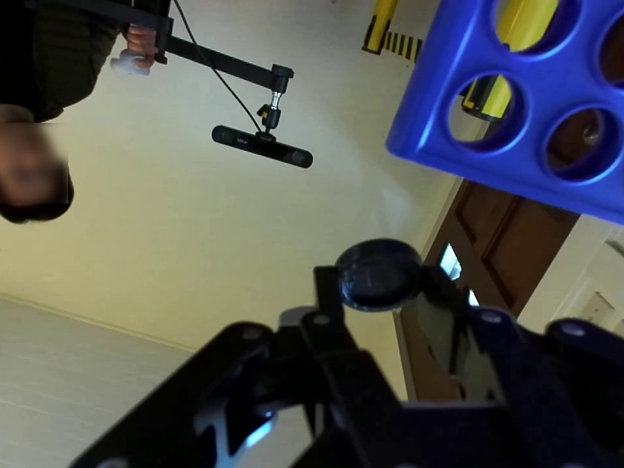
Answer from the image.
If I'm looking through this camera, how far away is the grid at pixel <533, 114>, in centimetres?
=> About 15.7 centimetres.
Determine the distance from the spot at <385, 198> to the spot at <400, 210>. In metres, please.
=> About 0.081 metres.
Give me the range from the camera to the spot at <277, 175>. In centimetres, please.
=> About 193.7 centimetres.
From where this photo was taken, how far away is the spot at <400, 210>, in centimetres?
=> About 199.3 centimetres.
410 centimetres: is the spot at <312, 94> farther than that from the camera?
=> No.
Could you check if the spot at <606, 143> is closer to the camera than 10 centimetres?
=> No.
